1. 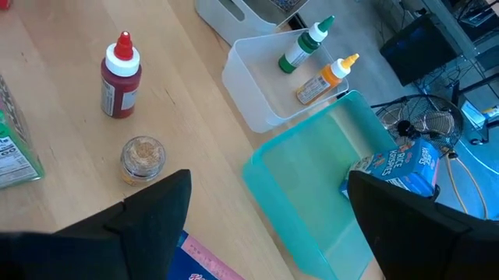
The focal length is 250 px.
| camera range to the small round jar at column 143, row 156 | 9.2 in |
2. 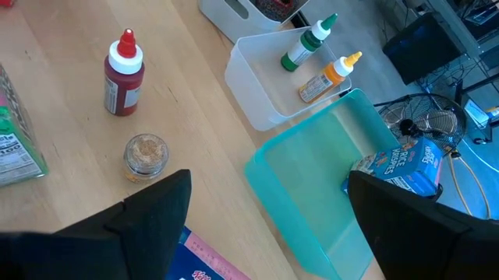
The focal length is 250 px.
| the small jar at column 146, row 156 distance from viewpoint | 9.2 in |
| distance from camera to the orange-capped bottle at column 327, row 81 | 15.7 in |
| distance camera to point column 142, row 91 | 12.5 in |
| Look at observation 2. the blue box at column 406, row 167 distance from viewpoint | 13.1 in |
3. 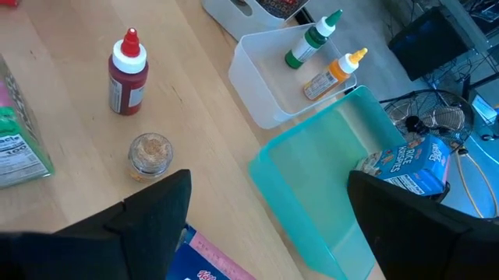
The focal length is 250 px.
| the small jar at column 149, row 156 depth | 9.1 in |
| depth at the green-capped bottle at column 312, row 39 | 15.7 in |
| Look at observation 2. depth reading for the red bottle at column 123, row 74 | 8.9 in |
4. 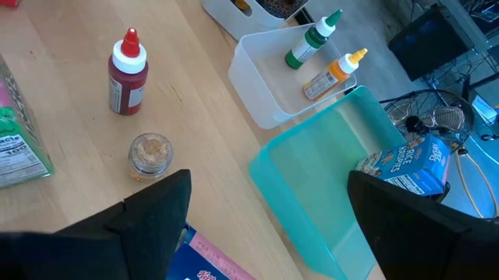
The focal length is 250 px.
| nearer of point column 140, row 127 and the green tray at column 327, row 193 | point column 140, row 127 |
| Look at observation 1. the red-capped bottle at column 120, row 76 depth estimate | 8.9 in |
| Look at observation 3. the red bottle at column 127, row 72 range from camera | 8.8 in |
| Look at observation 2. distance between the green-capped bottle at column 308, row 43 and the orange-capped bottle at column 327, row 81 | 2.8 in |
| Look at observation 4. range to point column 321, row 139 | 16.7 in |
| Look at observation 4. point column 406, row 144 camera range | 14.9 in |
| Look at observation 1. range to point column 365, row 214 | 3.6 in |
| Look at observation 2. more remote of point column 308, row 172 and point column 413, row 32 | point column 413, row 32 |
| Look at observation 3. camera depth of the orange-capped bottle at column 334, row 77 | 15.4 in |
